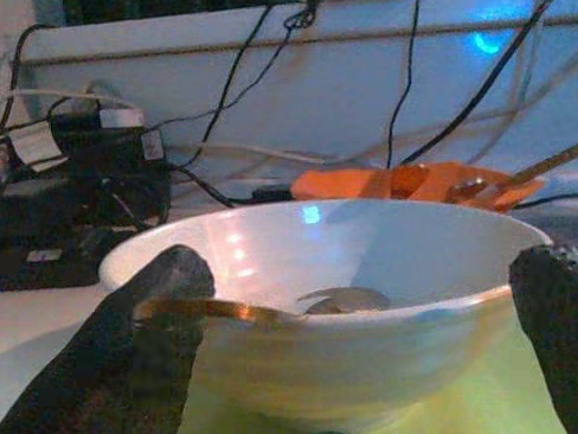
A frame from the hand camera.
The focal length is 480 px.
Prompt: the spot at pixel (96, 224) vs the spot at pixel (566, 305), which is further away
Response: The spot at pixel (96, 224).

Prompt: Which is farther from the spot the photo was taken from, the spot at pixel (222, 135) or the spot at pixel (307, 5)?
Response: The spot at pixel (222, 135).

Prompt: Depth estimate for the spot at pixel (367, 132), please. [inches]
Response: 21.4 inches.

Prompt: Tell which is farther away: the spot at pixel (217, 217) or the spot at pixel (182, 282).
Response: The spot at pixel (217, 217).

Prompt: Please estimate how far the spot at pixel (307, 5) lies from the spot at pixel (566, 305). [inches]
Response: 17.3 inches.

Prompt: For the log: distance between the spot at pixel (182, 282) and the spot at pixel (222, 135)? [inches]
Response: 20.8 inches.

